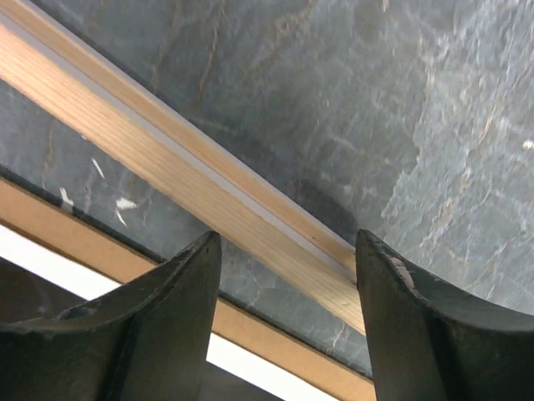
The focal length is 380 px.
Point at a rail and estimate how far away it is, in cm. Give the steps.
Location: (168, 169)
Edge pixels: (130, 170), (173, 110)
Size in pixels = √((173 − 130)² + (170 − 110)²) = 74 px
True size ≈ 2.6 cm
Distance = focal length × true size ÷ size in pixels = 380 × 2.6 ÷ 74 = 13.4 cm
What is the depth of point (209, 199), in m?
0.135
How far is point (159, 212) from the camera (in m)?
0.153
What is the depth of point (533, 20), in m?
0.125
